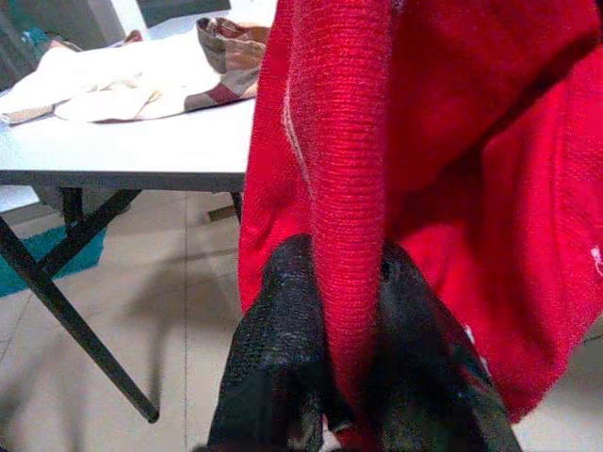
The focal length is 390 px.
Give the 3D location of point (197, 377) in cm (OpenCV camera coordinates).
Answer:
(-25.4, 36.0, 91.0)

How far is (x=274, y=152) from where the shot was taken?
9.6 centimetres

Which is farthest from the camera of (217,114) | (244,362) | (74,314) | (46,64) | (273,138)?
(74,314)

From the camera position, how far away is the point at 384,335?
58mm

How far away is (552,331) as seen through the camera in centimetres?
7.1

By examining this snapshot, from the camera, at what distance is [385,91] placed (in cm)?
5.7

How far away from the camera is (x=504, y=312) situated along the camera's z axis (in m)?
0.084

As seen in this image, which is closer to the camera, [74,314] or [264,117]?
[264,117]

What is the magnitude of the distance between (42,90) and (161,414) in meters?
0.713

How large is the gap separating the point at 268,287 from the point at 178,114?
0.341 metres

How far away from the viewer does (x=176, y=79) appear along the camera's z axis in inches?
16.04

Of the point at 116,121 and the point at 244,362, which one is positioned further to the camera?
the point at 116,121

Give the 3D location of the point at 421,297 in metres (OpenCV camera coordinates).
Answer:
(0.019, 0.011, 0.062)

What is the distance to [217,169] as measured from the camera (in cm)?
26.2

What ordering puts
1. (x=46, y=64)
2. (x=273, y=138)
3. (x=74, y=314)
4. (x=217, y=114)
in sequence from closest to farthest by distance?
(x=273, y=138) < (x=217, y=114) < (x=46, y=64) < (x=74, y=314)

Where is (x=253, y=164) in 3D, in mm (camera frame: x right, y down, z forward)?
(-13, -16, 101)

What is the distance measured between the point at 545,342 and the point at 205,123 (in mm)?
311

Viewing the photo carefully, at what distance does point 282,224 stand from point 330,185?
0.165 ft

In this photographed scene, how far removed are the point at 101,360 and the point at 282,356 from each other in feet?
2.647

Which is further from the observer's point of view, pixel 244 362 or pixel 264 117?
pixel 264 117

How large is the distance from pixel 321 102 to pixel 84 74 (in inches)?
20.60

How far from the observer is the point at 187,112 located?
36.3cm

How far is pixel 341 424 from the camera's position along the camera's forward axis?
64 millimetres
